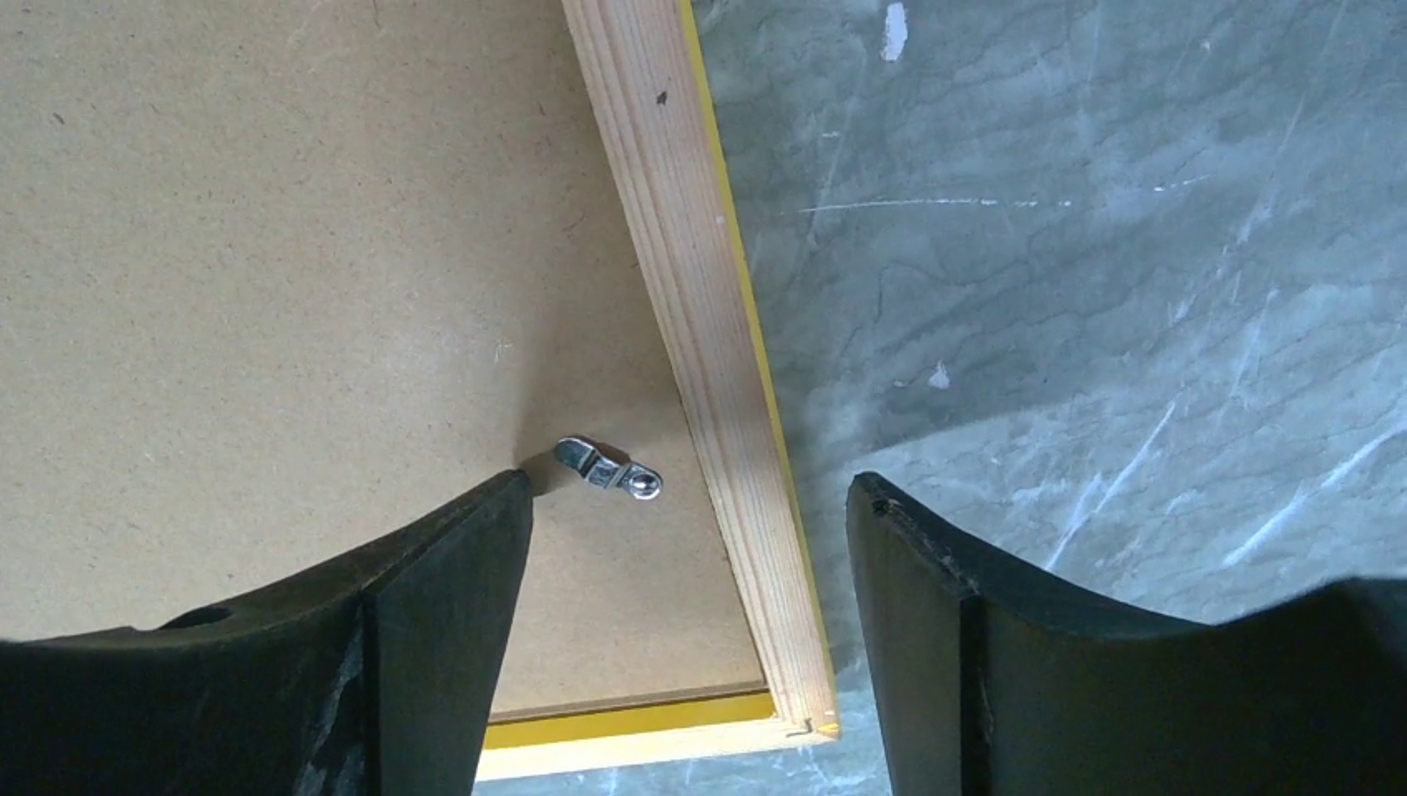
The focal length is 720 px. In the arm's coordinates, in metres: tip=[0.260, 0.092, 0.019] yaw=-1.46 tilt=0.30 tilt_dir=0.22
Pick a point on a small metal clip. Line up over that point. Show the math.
Small metal clip: pixel (603, 465)
Going straight down, the gripper lands at: (690, 468)
Offset right in the picture ~ -0.018 m
Offset up in the picture ~ 0.002 m
Picture right, in the arm's axes = (cos(yaw), sin(yaw)) = (cos(-1.46), sin(-1.46)) = (0.111, -0.994)
Picture up, in the arm's axes = (-sin(yaw), cos(yaw)) = (0.994, 0.111)
Move = offset right * picture right + offset up * picture up = -0.018 * (0.111, -0.994) + 0.002 * (0.994, 0.111) = (0.000, 0.018) m
New position = tip + move = (0.260, 0.092) + (0.000, 0.018) = (0.260, 0.110) m
Distance to move = sqrt(0.000**2 + 0.018**2) = 0.018 m
Lined up to begin with (within 0.02 m)? 0.018 < 0.02, so yes
